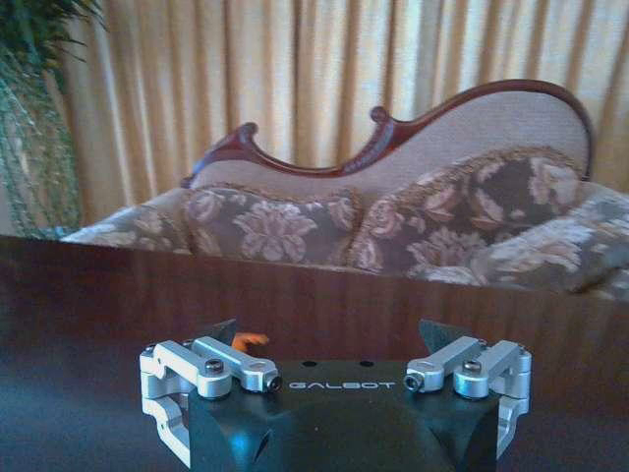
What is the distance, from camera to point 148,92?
2247 millimetres

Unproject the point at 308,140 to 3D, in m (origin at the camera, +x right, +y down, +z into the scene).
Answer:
(-0.010, -0.563, 2.208)

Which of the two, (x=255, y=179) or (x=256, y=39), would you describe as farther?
(x=256, y=39)

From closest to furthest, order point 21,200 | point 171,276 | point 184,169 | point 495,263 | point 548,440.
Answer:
point 548,440, point 171,276, point 495,263, point 21,200, point 184,169

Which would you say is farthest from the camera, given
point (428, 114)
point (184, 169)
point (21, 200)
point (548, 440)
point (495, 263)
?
point (184, 169)

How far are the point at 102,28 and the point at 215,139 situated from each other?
87.0 cm

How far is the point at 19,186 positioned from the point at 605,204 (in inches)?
94.00

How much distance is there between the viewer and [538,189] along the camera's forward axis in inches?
49.14

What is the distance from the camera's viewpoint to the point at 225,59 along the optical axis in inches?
83.32

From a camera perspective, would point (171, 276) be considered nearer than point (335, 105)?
Yes

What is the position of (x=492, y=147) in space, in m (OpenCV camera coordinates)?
(0.677, -0.338, 1.418)

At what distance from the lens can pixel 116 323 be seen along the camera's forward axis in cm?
39.9

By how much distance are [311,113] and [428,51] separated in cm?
67.1

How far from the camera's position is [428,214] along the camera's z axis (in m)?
1.348

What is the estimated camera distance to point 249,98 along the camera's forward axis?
2178 millimetres

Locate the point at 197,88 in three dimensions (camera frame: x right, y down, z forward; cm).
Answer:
(-65.0, -86.1, 220.9)

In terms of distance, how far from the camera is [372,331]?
38.6 cm

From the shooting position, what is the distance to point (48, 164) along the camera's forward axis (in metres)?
1.778

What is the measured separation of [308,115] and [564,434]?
2.062 m

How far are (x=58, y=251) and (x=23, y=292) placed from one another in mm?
130

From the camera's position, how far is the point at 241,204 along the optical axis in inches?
59.57

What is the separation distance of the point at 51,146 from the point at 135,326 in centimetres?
179.0

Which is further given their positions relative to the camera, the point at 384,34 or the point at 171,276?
the point at 384,34
